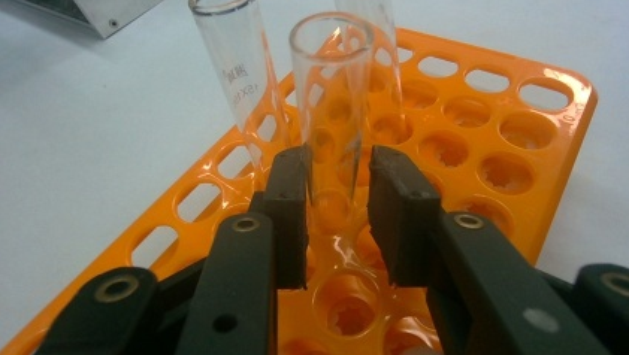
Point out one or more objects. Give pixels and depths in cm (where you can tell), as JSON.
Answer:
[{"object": "clear glass test tube", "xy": [335, 111]}, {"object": "orange tube rack", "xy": [522, 126], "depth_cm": 12.5}]

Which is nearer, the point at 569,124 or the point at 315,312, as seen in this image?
the point at 315,312

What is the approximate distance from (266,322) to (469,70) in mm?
144

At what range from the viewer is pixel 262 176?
5.03 inches

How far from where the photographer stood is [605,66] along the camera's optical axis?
0.648 feet

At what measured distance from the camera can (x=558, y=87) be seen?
13.4cm

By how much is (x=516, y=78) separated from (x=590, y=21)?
0.494 feet

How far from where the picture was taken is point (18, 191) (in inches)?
8.29

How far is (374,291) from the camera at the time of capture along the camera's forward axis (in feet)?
0.320

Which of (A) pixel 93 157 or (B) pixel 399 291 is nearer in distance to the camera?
(B) pixel 399 291

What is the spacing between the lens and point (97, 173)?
0.209m

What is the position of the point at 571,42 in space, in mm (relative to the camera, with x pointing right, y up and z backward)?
(171, 90, -214)

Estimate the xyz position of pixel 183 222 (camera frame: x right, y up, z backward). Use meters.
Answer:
(-0.048, -0.017, -0.119)

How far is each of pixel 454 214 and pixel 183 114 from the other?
207 mm

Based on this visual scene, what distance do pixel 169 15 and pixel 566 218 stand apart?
358mm

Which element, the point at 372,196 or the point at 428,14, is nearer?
the point at 372,196

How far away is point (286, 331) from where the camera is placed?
94 mm

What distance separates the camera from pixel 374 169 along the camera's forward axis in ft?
0.294
